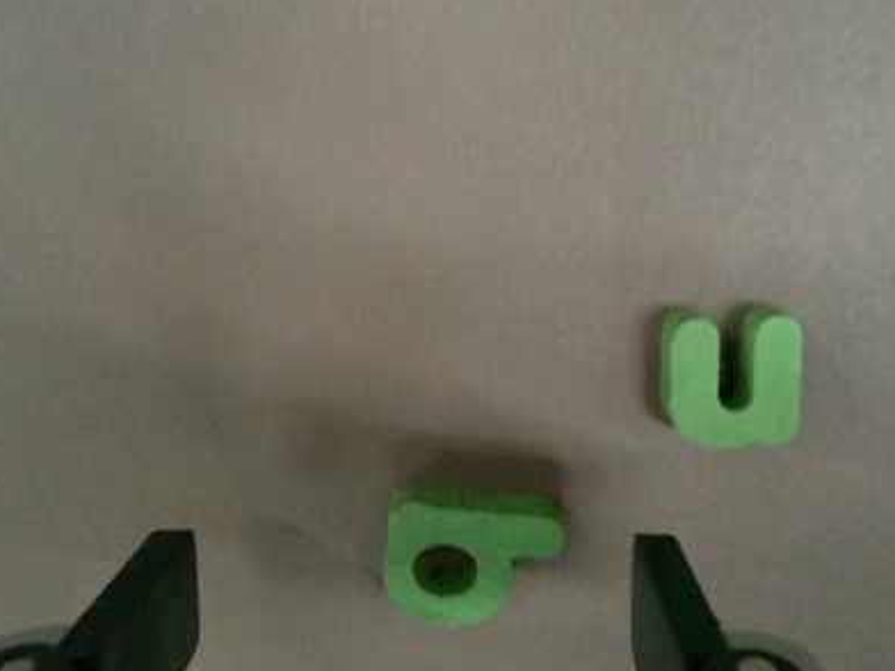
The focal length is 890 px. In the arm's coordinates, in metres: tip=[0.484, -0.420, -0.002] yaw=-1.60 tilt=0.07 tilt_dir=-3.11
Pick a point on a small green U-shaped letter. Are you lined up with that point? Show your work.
Small green U-shaped letter: at (763, 409)
Spot straight below the gripper: (412, 595)
Error right in the image ≈ 0.063 m
Error up in the image ≈ 0.036 m
Image right, in the arm's axes = (cos(yaw), sin(yaw)) = (cos(-1.60), sin(-1.60)) = (-0.029, -1.000)
Image up, in the arm's axes = (-sin(yaw), cos(yaw)) = (1.000, -0.029)
Move = error right * image right + error up * image up = 0.063 * (-0.029, -1.000) + 0.036 * (1.000, -0.029) = (0.034, -0.064) m
Target = tip + move = (0.484, -0.420) + (0.034, -0.064) = (0.518, -0.484) m
Distance to move = sqrt(0.034^2 + (-0.064)^2) = 0.072 m
Lined up (within 0.02 m)? 0.072 >= 0.02, so no
